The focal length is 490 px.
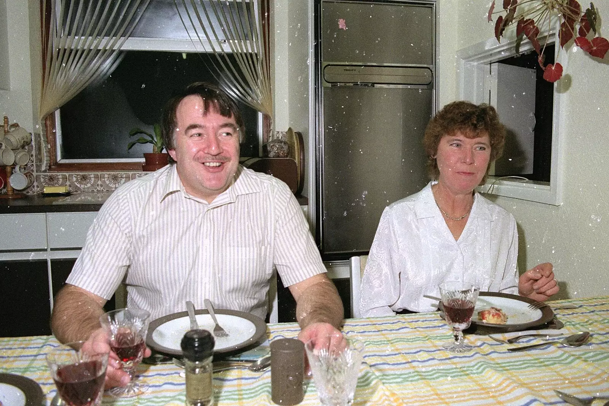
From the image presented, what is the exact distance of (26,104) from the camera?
10.6ft

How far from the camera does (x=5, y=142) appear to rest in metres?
3.08

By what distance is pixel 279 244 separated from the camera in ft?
5.23

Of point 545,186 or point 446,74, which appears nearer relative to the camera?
point 545,186

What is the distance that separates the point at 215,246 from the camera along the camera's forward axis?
1.55m

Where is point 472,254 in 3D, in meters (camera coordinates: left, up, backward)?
(-0.60, -0.18, -1.76)

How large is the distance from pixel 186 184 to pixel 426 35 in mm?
2048

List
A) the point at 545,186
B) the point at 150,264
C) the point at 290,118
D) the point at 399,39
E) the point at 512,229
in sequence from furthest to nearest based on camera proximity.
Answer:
the point at 290,118, the point at 399,39, the point at 545,186, the point at 512,229, the point at 150,264

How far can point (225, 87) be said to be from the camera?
3572 mm

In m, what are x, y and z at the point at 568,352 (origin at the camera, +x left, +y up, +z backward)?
(-0.58, -0.33, -1.08)

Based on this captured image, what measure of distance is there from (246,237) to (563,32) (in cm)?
152

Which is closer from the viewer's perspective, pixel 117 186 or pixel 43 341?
pixel 43 341

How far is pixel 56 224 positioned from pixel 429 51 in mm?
2401

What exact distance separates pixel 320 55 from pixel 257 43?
0.83 m

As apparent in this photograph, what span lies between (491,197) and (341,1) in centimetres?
141

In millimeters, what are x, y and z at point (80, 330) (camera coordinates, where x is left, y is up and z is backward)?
(531, -302, -1170)

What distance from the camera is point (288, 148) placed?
10.7ft

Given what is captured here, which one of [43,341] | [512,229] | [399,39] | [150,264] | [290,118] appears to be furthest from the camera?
[290,118]

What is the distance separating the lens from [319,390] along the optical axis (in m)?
0.82

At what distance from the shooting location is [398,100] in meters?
3.00

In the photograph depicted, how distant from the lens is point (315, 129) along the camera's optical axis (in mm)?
2924

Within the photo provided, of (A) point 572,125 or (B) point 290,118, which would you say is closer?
(A) point 572,125

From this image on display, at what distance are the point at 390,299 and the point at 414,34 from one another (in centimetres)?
191
